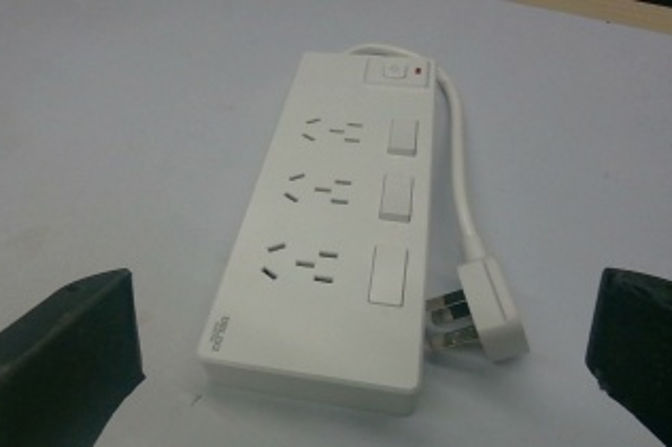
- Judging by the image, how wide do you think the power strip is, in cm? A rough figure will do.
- 8 cm.
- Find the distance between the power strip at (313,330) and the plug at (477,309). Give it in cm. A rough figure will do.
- 6 cm.
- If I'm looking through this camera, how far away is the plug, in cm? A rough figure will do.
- 17 cm.
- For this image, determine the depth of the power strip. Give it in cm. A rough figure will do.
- 18 cm.
